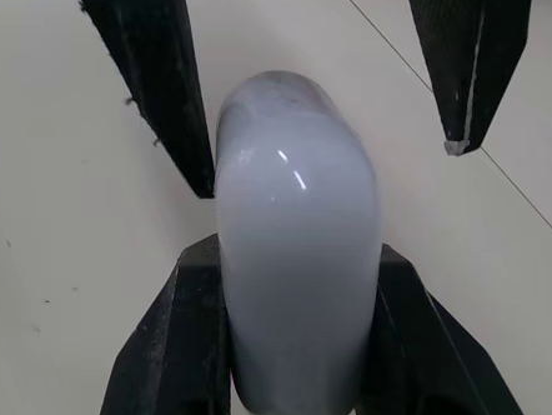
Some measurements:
The z-distance from the camera to the spot at pixel (242, 280) is 0.06 m.
The image puts the spot at pixel (317, 239) at a depth of 0.06 m.
The camera is separated from the spot at pixel (244, 354) by 0.07 m.
Measured from the camera, the spot at pixel (285, 385) is 0.07 m away.
From where the picture was taken, the spot at pixel (177, 161) is about 0.07 m away.
The depth of the spot at pixel (230, 250) is 0.06 m.
